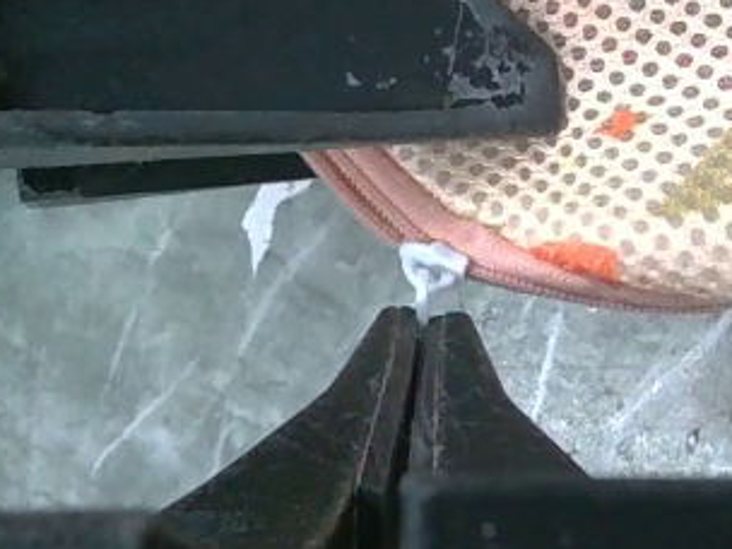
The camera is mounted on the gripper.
What's the additional depth of the spot at (x=629, y=434) compared with the spot at (x=506, y=157)? [cm] Answer in a sentence.
Answer:
Relative to the spot at (x=506, y=157), the spot at (x=629, y=434) is further back by 5.5 cm.
What's the additional depth of the spot at (x=198, y=54) compared with the spot at (x=338, y=494)? [cm] Answer in a sentence.
Answer:
Relative to the spot at (x=338, y=494), the spot at (x=198, y=54) is further back by 4.5 cm.
What's the additional depth of the spot at (x=682, y=388) compared with the spot at (x=547, y=239)? [cm] Answer in a sentence.
Answer:
Relative to the spot at (x=547, y=239), the spot at (x=682, y=388) is further back by 5.2 cm.
Camera-to-spot at (x=571, y=155) range? [cm] Answer in a sentence.
Answer:
The camera sees the spot at (x=571, y=155) at a depth of 14.0 cm.
Using depth, how far is the spot at (x=506, y=157) from the spot at (x=571, y=155)? [cm] Reply in plain English.
Answer:
Straight-line distance, the spot at (x=506, y=157) to the spot at (x=571, y=155): 0.9 cm.
